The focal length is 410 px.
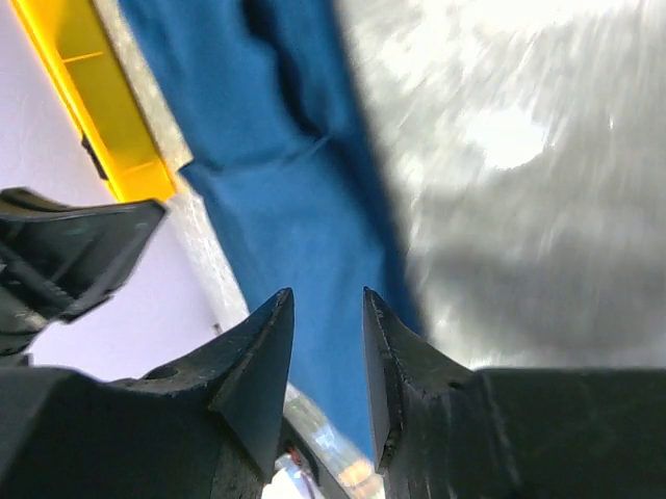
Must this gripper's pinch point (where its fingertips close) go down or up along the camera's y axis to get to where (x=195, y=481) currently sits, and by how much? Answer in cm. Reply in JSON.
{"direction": "down", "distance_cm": 1.8}

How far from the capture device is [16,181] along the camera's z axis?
60.8 cm

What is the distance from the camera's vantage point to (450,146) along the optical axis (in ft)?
0.38

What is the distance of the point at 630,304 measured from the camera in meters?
0.09

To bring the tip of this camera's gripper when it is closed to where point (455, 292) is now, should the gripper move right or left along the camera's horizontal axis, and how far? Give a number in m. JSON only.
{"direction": "right", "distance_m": 0.045}

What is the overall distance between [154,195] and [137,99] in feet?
0.37

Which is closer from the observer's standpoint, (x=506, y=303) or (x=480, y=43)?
(x=480, y=43)

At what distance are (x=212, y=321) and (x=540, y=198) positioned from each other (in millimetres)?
837

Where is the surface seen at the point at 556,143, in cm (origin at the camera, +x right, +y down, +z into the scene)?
(4.8, -2.3, 9.0)

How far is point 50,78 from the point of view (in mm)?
593

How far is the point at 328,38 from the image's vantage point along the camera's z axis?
5.23 inches

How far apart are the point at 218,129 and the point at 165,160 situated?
29.9 centimetres

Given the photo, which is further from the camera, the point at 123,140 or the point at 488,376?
the point at 123,140

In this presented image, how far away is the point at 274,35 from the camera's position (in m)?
0.16

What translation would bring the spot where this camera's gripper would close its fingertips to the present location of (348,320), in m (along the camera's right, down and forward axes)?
(0.009, 0.019, 0.060)

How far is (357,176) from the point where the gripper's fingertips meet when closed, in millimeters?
48

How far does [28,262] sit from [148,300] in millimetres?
535

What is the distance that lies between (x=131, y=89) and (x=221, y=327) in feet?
1.55

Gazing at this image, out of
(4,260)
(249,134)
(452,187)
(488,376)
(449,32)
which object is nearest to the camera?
(488,376)

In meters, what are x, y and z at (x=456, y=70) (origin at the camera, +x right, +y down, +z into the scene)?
(0.029, -0.045, 0.103)

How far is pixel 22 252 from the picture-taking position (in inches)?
10.37

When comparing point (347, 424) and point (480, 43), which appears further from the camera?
point (347, 424)

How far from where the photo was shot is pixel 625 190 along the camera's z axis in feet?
0.27

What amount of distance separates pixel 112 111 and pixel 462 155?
1.517 feet

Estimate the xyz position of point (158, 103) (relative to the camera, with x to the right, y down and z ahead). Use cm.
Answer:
(-17.2, -13.5, 38.1)

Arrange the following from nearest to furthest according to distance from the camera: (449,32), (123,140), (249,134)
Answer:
(449,32) → (249,134) → (123,140)

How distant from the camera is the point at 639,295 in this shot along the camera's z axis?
0.295 ft
